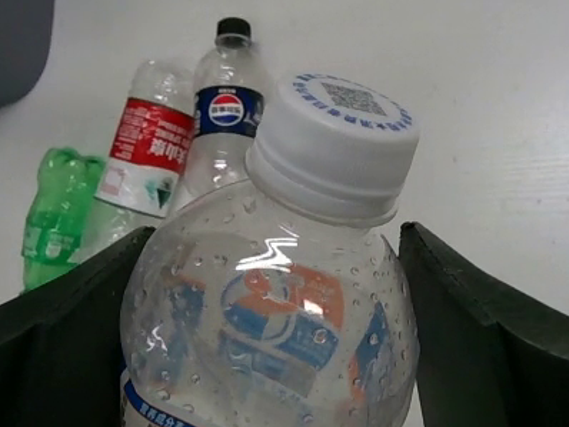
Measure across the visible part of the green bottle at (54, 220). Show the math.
Actual size ~ 5.2 cm
Endpoints: (27, 213), (82, 229)
Size in pixels = sqrt((82 - 27)**2 + (229 - 213)**2) = 57 px
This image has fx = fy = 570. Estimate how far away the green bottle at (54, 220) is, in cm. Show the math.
Distance from the camera = focal length * actual size / size in pixels = 570 * 5.2 / 57 = 52.0 cm
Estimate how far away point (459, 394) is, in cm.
9.3
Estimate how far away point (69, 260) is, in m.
0.499
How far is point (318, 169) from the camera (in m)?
0.102
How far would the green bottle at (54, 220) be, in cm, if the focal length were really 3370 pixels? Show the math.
Distance from the camera = focal length * actual size / size in pixels = 3370 * 5.2 / 57 = 307.4 cm
